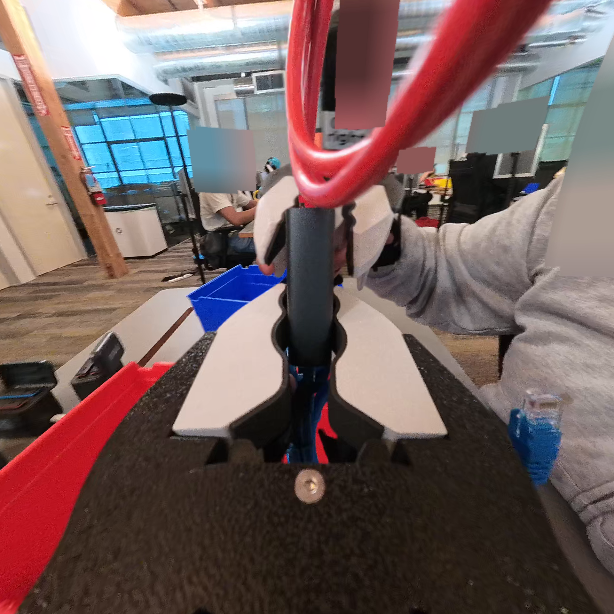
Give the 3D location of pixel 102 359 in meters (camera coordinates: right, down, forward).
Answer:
(-0.314, 0.081, 0.396)

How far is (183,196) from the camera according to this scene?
5.846 feet

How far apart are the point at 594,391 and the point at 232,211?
2118mm

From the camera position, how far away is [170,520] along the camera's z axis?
1.76 inches

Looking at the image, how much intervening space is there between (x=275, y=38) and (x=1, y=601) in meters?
5.421

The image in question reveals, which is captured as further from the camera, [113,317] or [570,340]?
[113,317]

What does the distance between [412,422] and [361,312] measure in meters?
0.048

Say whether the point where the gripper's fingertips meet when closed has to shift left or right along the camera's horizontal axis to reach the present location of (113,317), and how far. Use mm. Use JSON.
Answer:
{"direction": "left", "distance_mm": 1747}

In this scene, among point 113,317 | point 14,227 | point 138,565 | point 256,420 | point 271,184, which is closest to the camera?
point 138,565

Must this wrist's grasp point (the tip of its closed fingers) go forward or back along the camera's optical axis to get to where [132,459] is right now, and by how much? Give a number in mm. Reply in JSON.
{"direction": "back", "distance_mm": 87}

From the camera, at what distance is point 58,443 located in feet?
0.833

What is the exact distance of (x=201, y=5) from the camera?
11.319ft

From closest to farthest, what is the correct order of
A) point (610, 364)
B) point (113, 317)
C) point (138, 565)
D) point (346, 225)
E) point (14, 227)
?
point (138, 565)
point (346, 225)
point (610, 364)
point (113, 317)
point (14, 227)

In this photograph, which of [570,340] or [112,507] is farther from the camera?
[570,340]

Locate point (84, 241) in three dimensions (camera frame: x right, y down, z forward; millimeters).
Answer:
(-3822, -1117, 4421)

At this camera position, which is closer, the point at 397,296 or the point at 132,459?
the point at 132,459

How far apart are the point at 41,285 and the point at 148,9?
4374mm

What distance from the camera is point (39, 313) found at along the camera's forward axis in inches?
98.04

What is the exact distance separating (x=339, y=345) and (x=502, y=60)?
0.080 metres

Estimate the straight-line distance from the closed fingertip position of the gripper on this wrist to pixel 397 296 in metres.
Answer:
0.295

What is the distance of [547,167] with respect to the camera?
2.985m

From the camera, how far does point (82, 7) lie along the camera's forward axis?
3.148 m

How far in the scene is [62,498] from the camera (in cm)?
25.3

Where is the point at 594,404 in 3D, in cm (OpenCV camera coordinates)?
(22.9, 7.7, 20.5)

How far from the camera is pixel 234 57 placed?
4185 millimetres

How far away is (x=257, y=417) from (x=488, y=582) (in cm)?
5.1

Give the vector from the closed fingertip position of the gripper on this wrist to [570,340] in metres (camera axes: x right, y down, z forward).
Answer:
(0.243, 0.040, 0.095)
